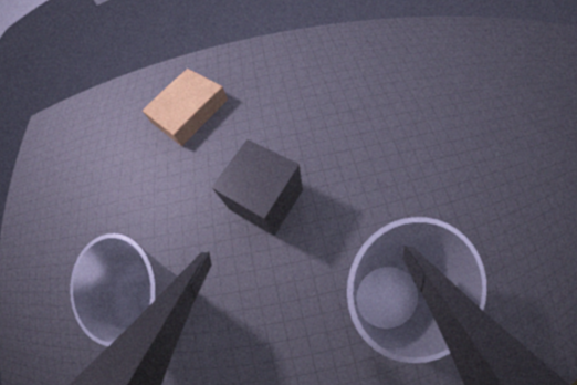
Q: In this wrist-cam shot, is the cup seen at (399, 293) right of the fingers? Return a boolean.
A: True
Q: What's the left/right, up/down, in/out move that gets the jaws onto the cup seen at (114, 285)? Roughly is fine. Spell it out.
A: Left one hundred sixty-one millimetres, down sixty-three millimetres, forward thirty-five millimetres
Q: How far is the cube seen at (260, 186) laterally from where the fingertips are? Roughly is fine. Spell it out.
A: Left thirty-four millimetres
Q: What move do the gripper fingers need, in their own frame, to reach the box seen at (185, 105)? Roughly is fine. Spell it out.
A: Left one hundred thirty millimetres, up seventy-three millimetres, forward one hundred seventy-four millimetres
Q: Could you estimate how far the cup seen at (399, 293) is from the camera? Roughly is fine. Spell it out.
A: Two hundred thirteen millimetres
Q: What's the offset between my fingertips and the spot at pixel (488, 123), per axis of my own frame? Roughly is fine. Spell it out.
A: Right two hundred sixteen millimetres, up fifty-eight millimetres, forward one hundred sixty-six millimetres
